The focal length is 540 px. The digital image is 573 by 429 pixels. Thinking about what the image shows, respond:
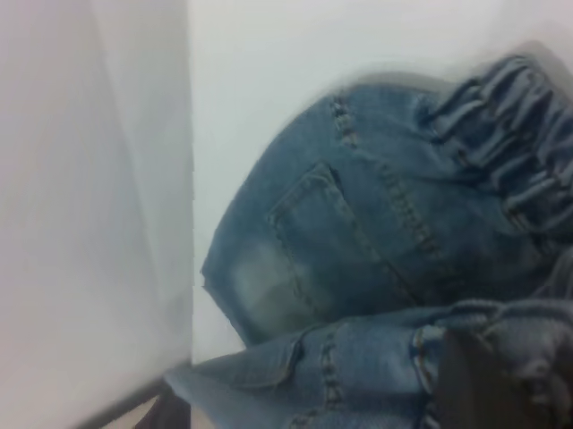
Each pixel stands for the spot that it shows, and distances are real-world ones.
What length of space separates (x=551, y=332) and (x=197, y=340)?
0.702 m

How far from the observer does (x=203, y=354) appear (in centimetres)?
78.3

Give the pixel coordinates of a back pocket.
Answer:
(313, 223)

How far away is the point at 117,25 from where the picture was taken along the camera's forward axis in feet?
1.180

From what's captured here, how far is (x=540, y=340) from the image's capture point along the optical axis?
113 mm

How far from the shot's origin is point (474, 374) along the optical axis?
0.098m

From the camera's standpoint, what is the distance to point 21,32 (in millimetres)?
333

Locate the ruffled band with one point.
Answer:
(527, 331)

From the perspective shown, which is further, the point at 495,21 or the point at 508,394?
the point at 495,21

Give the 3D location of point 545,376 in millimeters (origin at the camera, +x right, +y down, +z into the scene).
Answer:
(54, 32, 112)

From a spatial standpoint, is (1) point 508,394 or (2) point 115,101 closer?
(1) point 508,394

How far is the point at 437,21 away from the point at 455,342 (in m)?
0.123

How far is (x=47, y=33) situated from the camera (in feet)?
1.122

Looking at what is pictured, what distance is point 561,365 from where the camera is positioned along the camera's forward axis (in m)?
0.105

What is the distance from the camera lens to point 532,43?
16.6 cm

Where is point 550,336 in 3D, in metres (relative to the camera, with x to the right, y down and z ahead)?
(0.054, 0.024, 0.110)

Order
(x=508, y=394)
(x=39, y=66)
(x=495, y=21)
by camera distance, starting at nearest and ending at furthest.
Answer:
1. (x=508, y=394)
2. (x=495, y=21)
3. (x=39, y=66)

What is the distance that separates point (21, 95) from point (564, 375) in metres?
0.361
